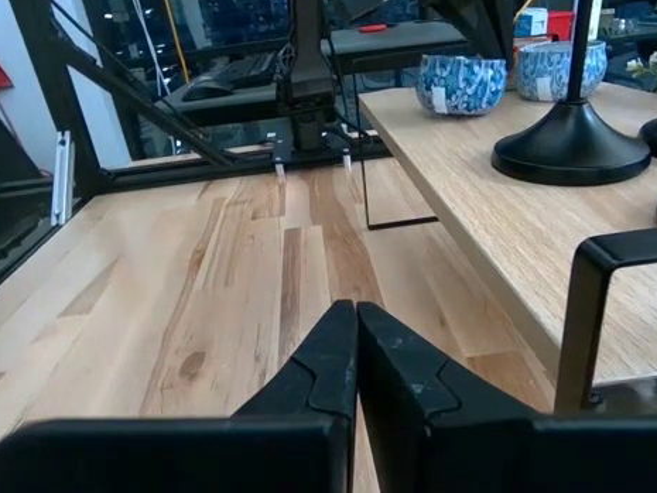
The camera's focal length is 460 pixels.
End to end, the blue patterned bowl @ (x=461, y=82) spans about 60 mm.
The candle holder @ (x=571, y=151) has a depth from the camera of 202 mm.
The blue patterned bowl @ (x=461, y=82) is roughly 38 mm across.
